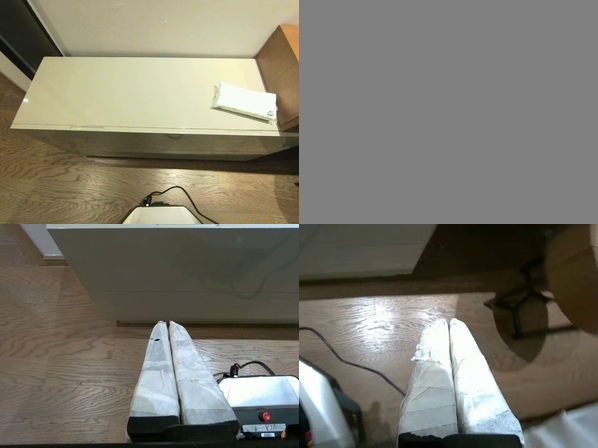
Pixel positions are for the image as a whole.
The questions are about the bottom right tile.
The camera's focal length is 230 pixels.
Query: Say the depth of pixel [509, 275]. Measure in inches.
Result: 45.0 inches.
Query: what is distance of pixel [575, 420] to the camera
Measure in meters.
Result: 0.777 meters.
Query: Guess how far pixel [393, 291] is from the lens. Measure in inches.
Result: 37.3 inches.
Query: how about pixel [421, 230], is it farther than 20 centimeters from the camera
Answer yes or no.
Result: Yes.
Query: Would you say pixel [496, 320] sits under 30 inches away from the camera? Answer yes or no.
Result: No.
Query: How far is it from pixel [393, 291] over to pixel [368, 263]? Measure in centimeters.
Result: 21.9 centimeters.
